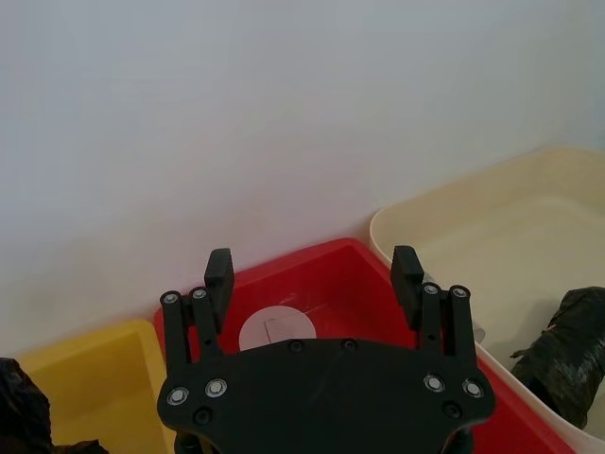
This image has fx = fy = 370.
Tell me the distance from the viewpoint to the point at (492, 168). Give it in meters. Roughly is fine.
Maybe 0.45 m.
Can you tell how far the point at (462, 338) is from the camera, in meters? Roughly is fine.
It's roughly 0.14 m from the lens.
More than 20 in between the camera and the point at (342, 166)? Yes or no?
No
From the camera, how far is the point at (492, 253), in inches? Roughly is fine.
Estimated at 18 in.
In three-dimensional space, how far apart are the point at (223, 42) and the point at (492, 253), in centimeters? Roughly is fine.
roughly 41 cm
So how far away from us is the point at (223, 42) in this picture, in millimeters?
Depth: 209 mm.
